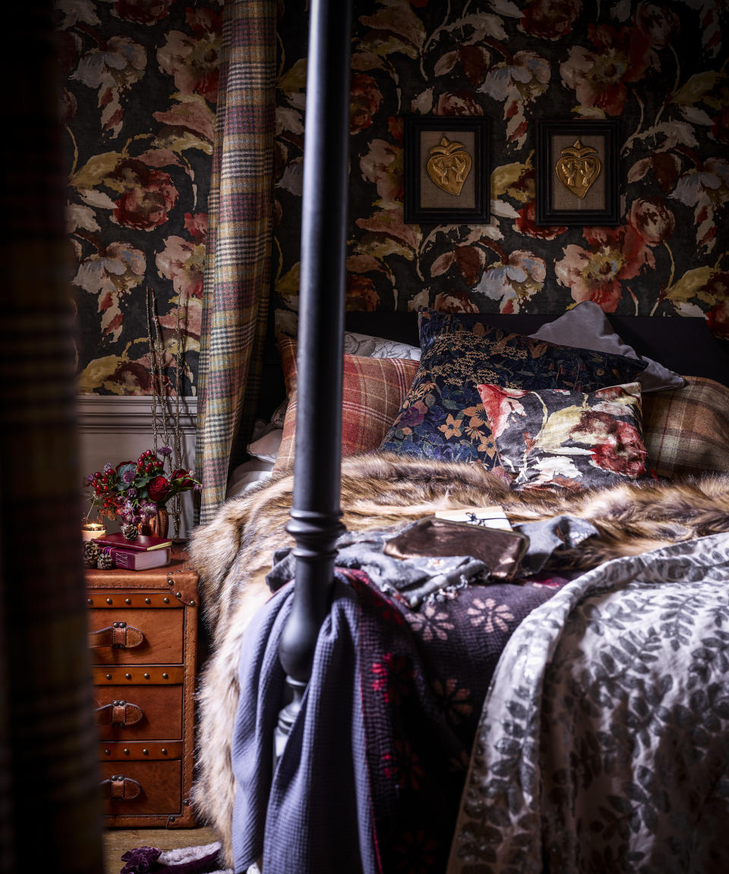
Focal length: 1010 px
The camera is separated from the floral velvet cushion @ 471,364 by 9 feet.
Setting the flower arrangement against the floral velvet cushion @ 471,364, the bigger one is the floral velvet cushion.
